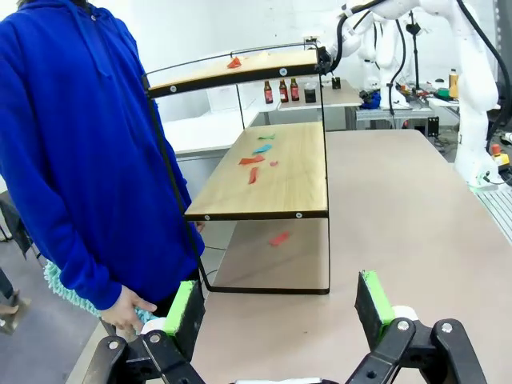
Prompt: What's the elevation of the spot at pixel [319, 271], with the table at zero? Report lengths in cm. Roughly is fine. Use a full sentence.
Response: Relative to the table, the height of the spot at pixel [319, 271] is 0 cm.

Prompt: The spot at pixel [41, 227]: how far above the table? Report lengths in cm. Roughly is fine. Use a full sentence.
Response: Relative to the table, the height of the spot at pixel [41, 227] is 17 cm.

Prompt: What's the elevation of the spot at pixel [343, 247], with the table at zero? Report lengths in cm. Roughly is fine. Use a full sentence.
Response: Measured up from the table, the spot at pixel [343, 247] is at 0 cm.

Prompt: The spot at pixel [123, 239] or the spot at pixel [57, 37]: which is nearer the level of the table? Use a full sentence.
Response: The one that's lower is the spot at pixel [123, 239].

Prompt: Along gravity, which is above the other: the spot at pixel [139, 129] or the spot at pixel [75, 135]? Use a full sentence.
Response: The one that's higher is the spot at pixel [75, 135].

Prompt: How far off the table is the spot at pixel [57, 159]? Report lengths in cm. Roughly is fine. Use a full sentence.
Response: Relative to the table, the height of the spot at pixel [57, 159] is 27 cm.

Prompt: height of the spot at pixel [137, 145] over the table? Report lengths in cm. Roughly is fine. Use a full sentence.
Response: Measured up from the table, the spot at pixel [137, 145] is at 22 cm.

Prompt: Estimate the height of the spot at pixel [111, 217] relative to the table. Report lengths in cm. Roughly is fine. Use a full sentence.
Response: Measured up from the table, the spot at pixel [111, 217] is at 11 cm.

